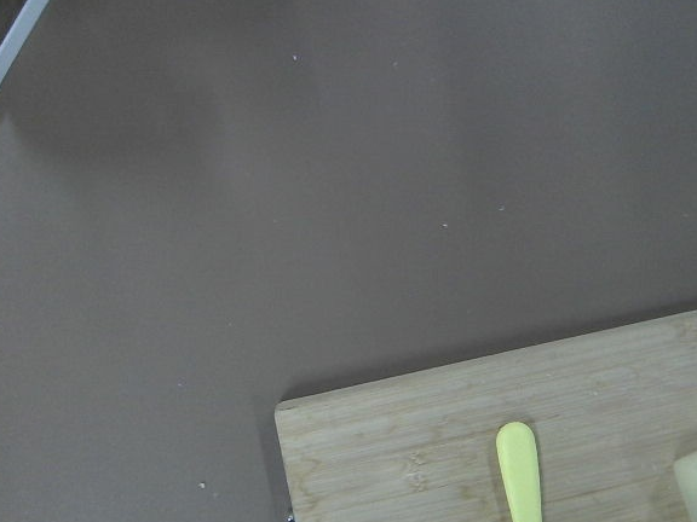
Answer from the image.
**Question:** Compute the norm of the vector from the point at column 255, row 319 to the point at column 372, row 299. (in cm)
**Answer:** Somewhere around 6.9 cm.

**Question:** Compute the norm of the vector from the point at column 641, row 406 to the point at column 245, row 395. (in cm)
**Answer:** Somewhere around 22.8 cm.

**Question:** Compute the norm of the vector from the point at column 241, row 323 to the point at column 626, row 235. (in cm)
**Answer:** Somewhere around 23.6 cm.

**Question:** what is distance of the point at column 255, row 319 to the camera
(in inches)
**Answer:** 12.9 in.

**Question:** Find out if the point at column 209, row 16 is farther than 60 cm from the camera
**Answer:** no

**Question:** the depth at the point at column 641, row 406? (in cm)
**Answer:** Depth: 32.0 cm.

